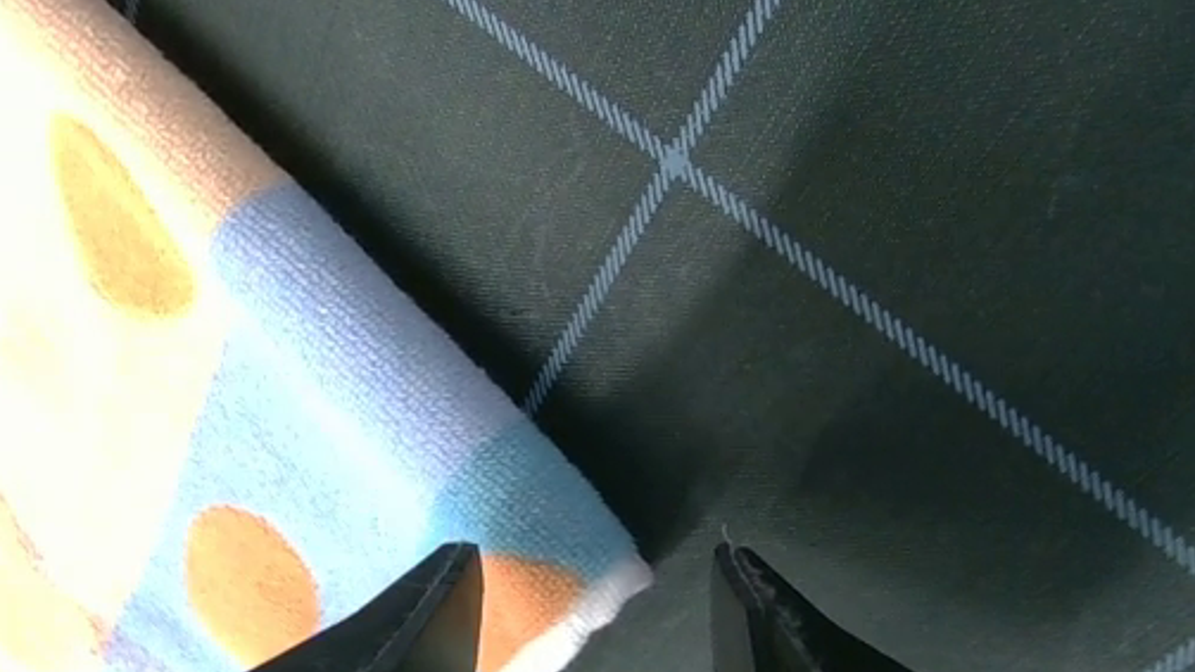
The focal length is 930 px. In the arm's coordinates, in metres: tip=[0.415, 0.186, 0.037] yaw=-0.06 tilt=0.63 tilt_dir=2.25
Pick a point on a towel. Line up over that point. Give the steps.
Towel: pixel (160, 428)
Spot straight below the gripper: (616, 538)
Gap right in the image ~ -0.119 m
Gap up in the image ~ -0.005 m, after correcting for the viewing angle (in raw pixels, the point is above the landing spot)
Image right, in the arm's axes = (cos(yaw), sin(yaw)) = (cos(-0.06), sin(-0.06)) = (0.998, -0.060)
Image up, in the arm's axes = (-sin(yaw), cos(yaw)) = (0.060, 0.998)
Move = gap right * image right + gap up * image up = -0.119 * (0.998, -0.060) + (-0.005) * (0.060, 0.998) = (-0.119, 0.002) m
Target = tip + move = (0.415, 0.186) + (-0.119, 0.002) = (0.296, 0.188) m
Distance to move = sqrt((-0.119)**2 + 0.002**2) = 0.119 m
Already lined up (within 0.02 m)? 0.119 >= 0.02, so no
